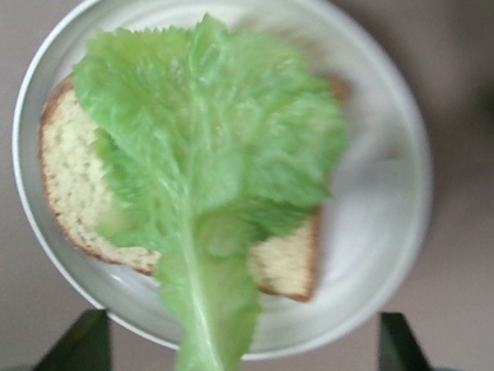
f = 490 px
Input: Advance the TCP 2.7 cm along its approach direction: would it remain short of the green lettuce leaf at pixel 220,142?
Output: Yes
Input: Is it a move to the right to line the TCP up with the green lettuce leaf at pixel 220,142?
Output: No
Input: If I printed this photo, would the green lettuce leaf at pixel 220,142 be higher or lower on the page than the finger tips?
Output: Higher
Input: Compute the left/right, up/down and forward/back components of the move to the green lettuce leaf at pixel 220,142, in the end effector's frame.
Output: 1.4 cm to the left / 5.7 cm up / 4.9 cm forward
